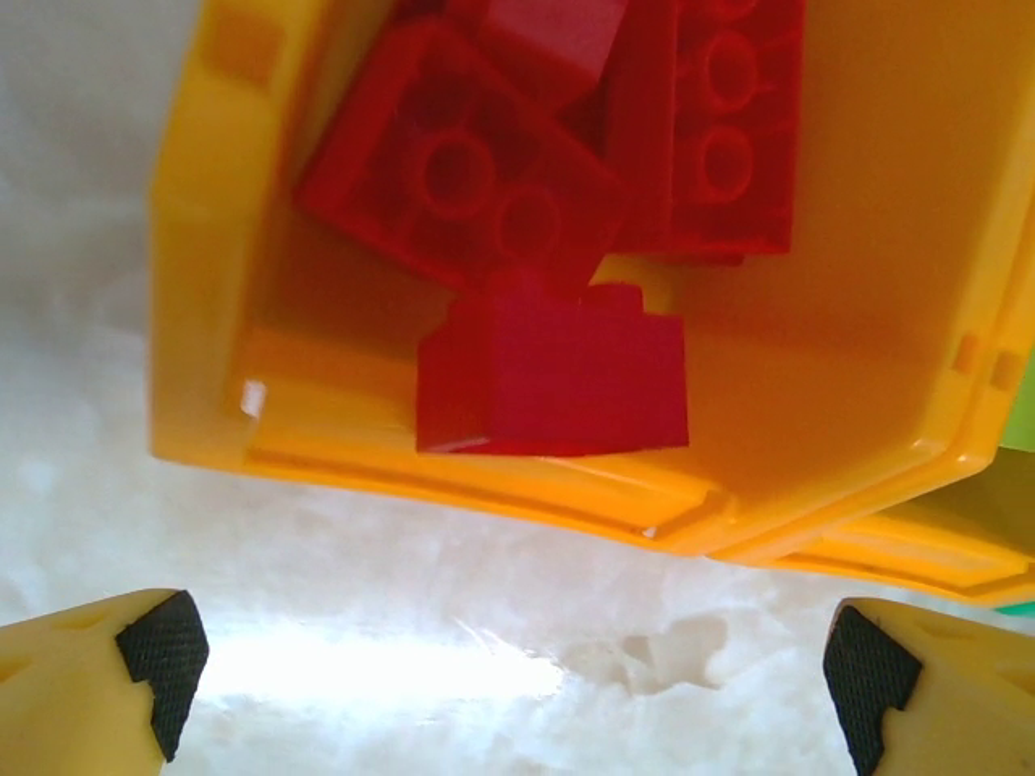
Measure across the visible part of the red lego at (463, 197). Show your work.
Actual size: about 3.1 cm
Edges: (423, 273), (520, 94)
Apparent size = sqrt((520 - 423)^2 + (273 - 94)^2) = 204 px
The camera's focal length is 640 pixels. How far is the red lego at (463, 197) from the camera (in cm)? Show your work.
Depth = focal length * actual size / apparent size = 640 * 3.1 / 204 = 9.7 cm
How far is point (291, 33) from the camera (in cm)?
6.2
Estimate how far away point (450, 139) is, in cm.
9.4
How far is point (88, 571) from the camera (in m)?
0.13
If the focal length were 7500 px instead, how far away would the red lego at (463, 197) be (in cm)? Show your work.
Depth = focal length * actual size / apparent size = 7500 * 3.1 / 204 = 114.0 cm
